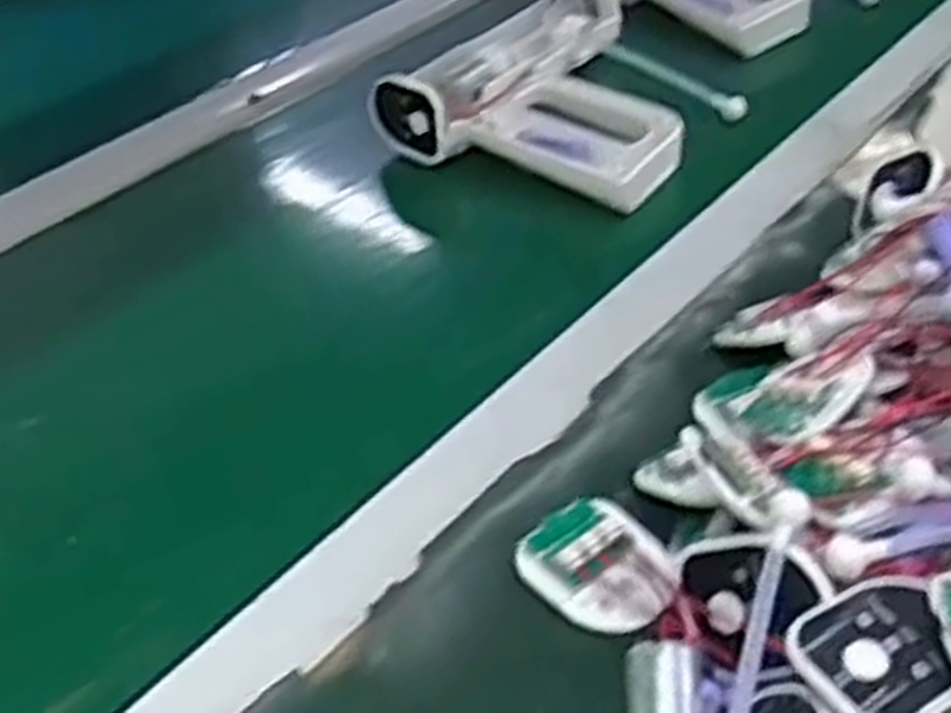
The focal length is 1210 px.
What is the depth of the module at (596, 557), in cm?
46.6
